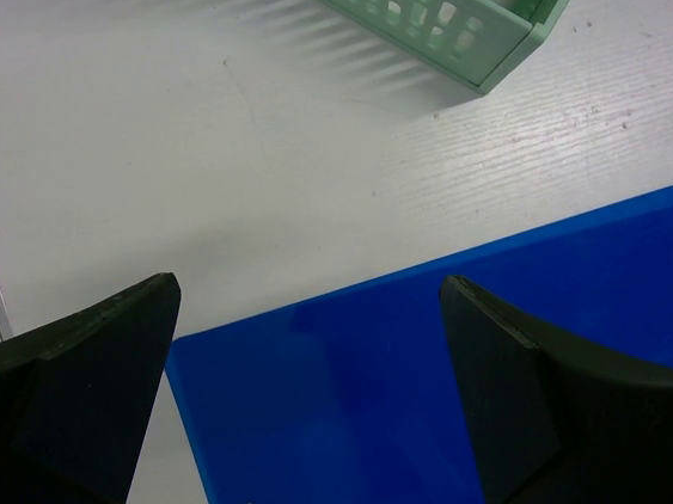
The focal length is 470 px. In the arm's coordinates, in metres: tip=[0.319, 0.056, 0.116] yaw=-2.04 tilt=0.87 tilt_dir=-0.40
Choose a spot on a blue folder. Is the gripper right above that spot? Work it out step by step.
Blue folder: pixel (318, 403)
Spot straight below the gripper: (334, 257)
Offset right in the image ≈ -0.010 m
Offset up in the image ≈ -0.086 m
Image right, in the arm's axes = (cos(yaw), sin(yaw)) = (cos(-2.04), sin(-2.04)) = (-0.452, -0.892)
Image up, in the arm's axes = (-sin(yaw), cos(yaw)) = (0.892, -0.452)
Move = offset right * image right + offset up * image up = -0.010 * (-0.452, -0.892) + (-0.086) * (0.892, -0.452) = (-0.072, 0.048) m
Target = tip + move = (0.319, 0.056) + (-0.072, 0.048) = (0.247, 0.104) m
Length of the move = sqrt((-0.072)^2 + 0.048^2) = 0.087 m
Lined up (within 0.02 m)? 0.087 >= 0.02, so no
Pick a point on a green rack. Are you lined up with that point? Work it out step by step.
Green rack: pixel (470, 5)
Spot straight below the gripper: (334, 257)
Offset right in the image ≈ 0.058 m
Offset up in the image ≈ 0.102 m
Image right, in the arm's axes = (cos(yaw), sin(yaw)) = (cos(-2.04), sin(-2.04)) = (-0.452, -0.892)
Image up, in the arm's axes = (-sin(yaw), cos(yaw)) = (0.892, -0.452)
Move = offset right * image right + offset up * image up = 0.058 * (-0.452, -0.892) + 0.102 * (0.892, -0.452) = (0.065, -0.098) m
Target = tip + move = (0.319, 0.056) + (0.065, -0.098) = (0.384, -0.042) m
Length of the move = sqrt(0.065^2 + (-0.098)^2) = 0.118 m
Lined up (within 0.02 m)? 0.118 >= 0.02, so no
